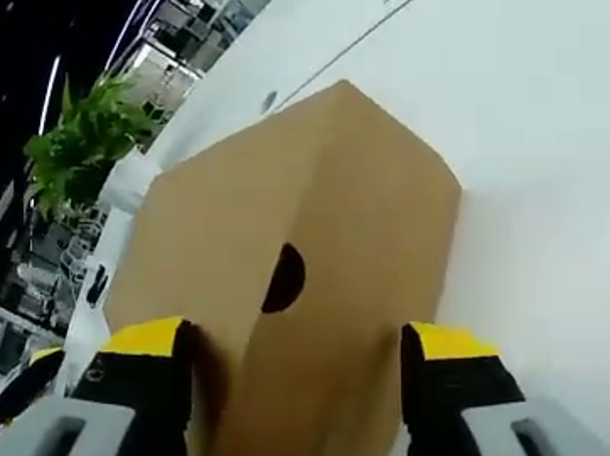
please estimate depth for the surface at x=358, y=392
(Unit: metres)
0.12 m.
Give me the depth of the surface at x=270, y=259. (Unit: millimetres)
Roughly 110 mm from the viewpoint.
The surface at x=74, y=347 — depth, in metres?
The surface at x=74, y=347 sits about 0.92 m away.
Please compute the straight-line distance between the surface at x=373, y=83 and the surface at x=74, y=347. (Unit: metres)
roughly 1.15 m
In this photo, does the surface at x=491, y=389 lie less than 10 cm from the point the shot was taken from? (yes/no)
yes
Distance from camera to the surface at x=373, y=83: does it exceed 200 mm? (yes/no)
yes
